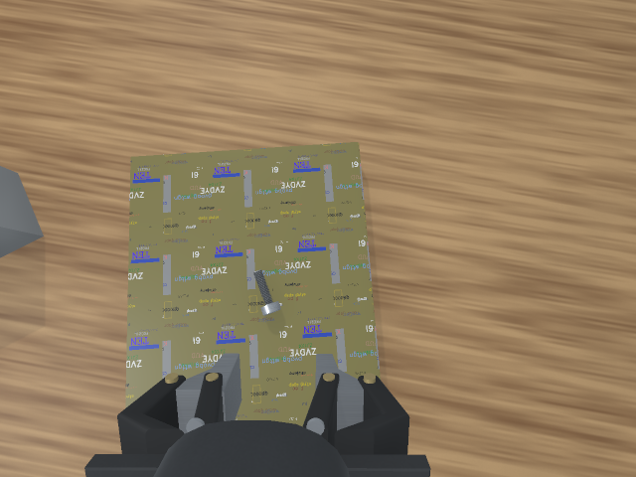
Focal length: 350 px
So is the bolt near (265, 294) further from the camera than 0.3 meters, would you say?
Nope
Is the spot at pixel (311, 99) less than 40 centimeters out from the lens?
Yep
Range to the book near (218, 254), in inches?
9.0 inches
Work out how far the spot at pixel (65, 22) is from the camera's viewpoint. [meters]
0.281 meters
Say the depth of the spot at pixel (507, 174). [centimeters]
25.8 centimeters
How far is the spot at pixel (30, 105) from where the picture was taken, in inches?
10.6 inches
